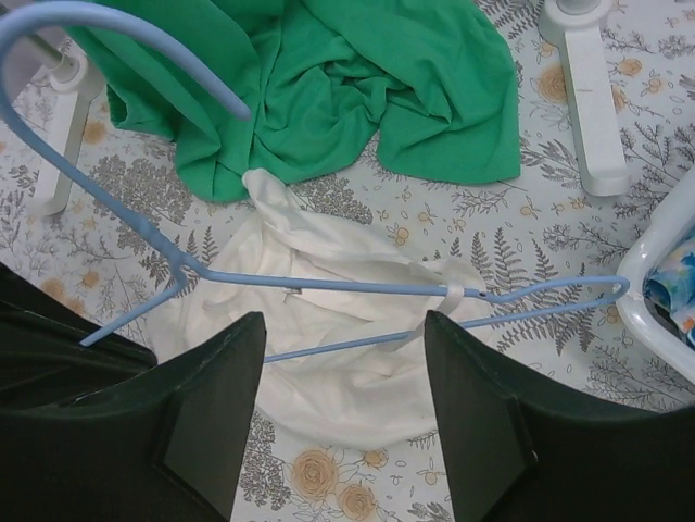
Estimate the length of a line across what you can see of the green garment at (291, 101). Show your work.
Physical span ≈ 34.5 cm
Opposite edges: (109, 101), (516, 101)
Span in the image = 516 − 109 = 407 px
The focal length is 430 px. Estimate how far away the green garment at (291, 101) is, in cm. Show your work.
Distance from the camera = focal length × physical span ÷ span in the image = 430 × 34.5 ÷ 407 = 36.4 cm
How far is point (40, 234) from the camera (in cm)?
50.1
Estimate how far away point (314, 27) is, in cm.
43.0
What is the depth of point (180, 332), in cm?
41.8
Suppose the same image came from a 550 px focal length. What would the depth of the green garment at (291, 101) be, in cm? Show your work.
Distance from the camera = focal length × physical span ÷ span in the image = 550 × 34.5 ÷ 407 = 46.6 cm
